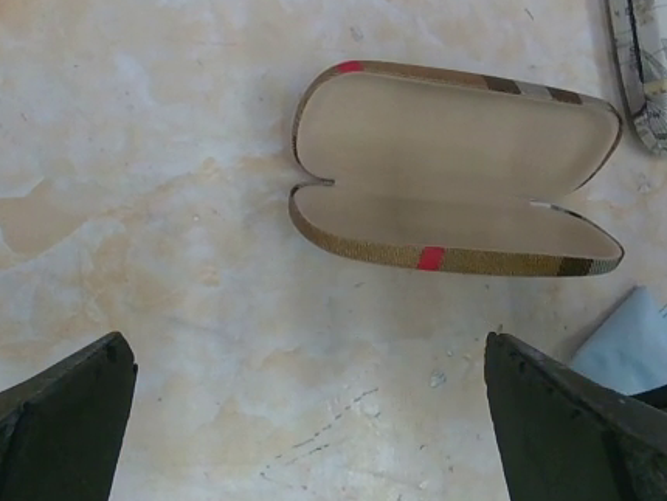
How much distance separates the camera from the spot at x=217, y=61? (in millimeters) 283 millimeters
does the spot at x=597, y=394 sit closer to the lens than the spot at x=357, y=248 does Yes
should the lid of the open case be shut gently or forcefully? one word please gently
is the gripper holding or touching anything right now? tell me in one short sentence no, its fingers are apart with nothing between them.
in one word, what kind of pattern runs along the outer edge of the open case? stripes
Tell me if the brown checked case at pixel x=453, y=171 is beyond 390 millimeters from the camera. No
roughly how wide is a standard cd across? about 12 centimetres
